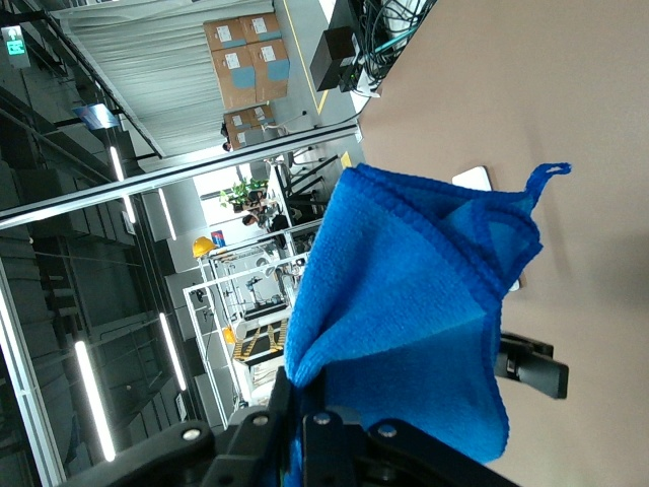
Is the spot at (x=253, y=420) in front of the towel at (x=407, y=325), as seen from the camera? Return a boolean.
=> true
